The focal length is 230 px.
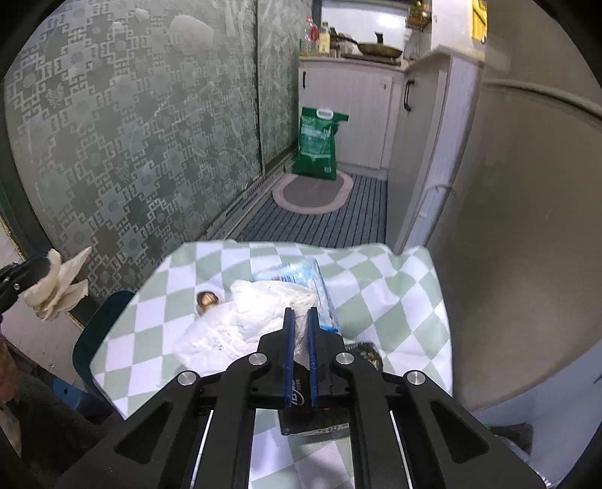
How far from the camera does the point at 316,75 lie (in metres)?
1.025

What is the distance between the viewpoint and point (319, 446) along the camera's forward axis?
0.109 m

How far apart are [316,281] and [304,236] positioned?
783 mm

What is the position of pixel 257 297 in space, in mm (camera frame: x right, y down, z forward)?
(-28, 29, 148)

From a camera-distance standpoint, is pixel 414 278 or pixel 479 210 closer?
pixel 414 278

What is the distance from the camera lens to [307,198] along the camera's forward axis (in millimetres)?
1162

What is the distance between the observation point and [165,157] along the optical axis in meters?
0.494

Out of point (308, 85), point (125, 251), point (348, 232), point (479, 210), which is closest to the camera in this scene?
point (479, 210)

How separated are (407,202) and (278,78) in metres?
0.977

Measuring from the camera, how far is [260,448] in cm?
10.5

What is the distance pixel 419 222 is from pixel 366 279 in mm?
408

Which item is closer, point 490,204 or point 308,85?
point 490,204

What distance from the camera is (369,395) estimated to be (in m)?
0.058

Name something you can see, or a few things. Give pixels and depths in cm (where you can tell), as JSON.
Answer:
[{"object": "green sack", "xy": [318, 145], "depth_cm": 122.4}, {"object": "crumpled tissue", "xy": [57, 286]}, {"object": "checked tablecloth", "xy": [395, 301], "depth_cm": 17.9}]

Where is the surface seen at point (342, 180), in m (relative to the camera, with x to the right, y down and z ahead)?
(0.247, -0.436, 1.314)

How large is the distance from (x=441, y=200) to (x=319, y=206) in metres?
0.702

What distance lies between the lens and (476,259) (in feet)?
0.879

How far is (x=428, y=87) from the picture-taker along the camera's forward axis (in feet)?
1.260
